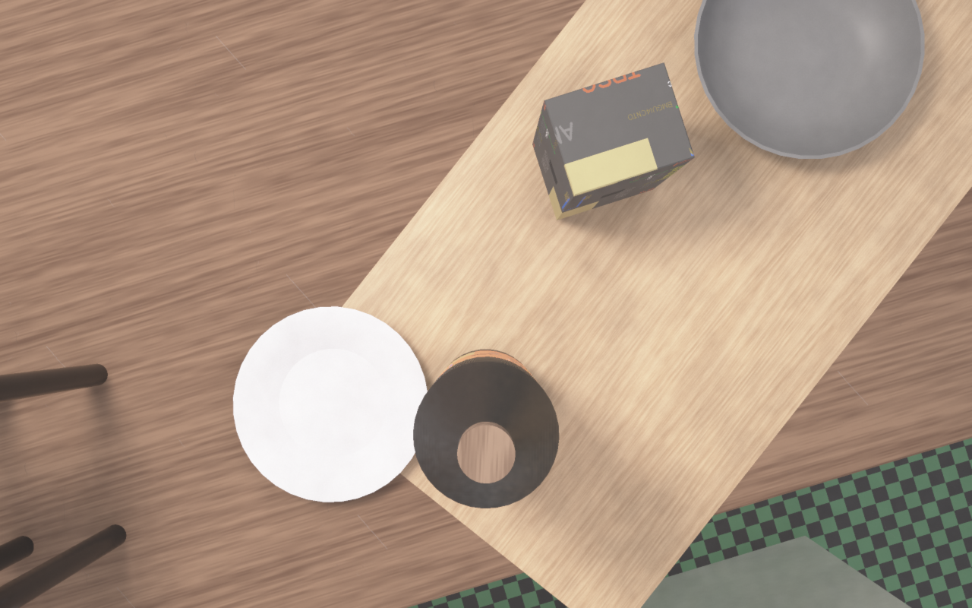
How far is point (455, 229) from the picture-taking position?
79.1 cm

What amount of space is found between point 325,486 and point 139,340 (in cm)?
20.2

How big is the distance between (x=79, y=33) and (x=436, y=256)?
0.36 meters

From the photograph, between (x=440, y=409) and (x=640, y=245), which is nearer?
(x=440, y=409)

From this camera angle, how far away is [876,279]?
790mm

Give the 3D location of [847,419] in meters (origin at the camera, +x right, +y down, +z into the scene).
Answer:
(0.308, 0.099, 0.789)

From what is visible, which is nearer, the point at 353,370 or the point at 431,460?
the point at 431,460

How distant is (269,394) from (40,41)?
36.2 centimetres

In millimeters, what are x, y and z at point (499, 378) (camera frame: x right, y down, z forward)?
(8, 43, 541)

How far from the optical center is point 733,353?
0.79m

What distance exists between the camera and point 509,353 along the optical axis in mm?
789

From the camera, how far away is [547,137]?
0.67 meters

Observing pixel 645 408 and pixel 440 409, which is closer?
pixel 440 409

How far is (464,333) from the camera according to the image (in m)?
0.79

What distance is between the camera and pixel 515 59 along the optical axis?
794 mm

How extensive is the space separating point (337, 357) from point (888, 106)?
1.649 ft

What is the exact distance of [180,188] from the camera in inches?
31.17
